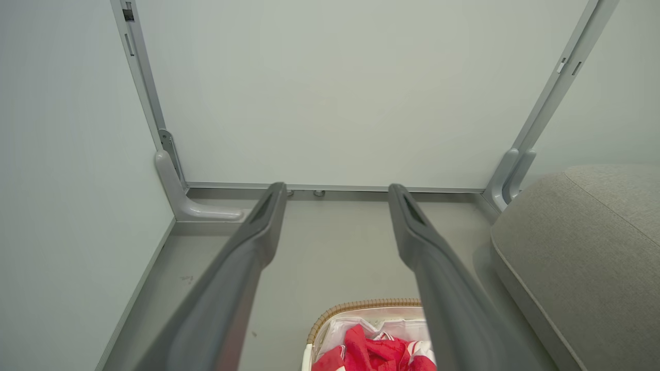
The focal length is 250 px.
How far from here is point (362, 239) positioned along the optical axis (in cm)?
71.0

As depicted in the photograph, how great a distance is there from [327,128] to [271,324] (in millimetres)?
467

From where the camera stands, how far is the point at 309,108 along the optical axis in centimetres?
61.4

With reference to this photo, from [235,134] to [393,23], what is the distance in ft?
1.456

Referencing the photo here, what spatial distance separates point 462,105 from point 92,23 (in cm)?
74.9

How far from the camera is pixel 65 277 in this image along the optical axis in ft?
0.962

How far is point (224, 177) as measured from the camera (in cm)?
70.3

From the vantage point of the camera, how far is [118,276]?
0.396 m

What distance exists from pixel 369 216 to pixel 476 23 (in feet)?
1.843

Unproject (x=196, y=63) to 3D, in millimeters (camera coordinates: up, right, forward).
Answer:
(240, -288, 523)

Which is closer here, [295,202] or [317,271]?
[317,271]

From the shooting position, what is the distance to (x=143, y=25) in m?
0.470

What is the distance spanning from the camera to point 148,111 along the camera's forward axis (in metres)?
0.464

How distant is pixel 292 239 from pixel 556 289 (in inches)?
22.50

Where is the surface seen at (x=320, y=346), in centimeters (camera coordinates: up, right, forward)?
(-25.4, -1.7, 36.6)

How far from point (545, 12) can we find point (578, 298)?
1.969ft

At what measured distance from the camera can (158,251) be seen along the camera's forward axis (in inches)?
20.27

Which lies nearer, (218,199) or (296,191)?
(218,199)

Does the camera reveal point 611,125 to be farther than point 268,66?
Yes

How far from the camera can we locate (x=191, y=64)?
1.718 feet

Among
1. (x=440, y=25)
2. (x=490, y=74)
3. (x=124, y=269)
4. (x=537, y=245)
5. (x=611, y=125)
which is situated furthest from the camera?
(x=611, y=125)

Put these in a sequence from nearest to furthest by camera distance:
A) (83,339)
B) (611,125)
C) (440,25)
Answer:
(83,339) < (440,25) < (611,125)

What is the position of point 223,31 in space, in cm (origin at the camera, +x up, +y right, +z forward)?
(29.1, -21.9, 49.6)
